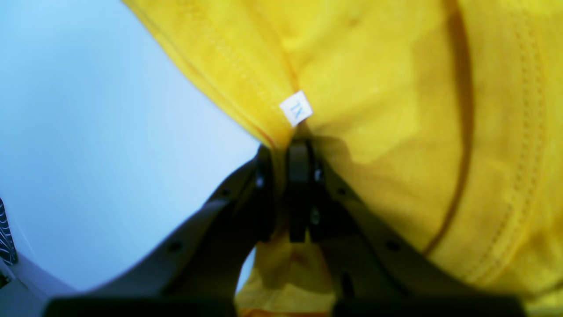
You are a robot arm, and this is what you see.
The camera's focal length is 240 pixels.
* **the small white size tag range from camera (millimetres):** 111
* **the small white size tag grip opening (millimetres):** 12
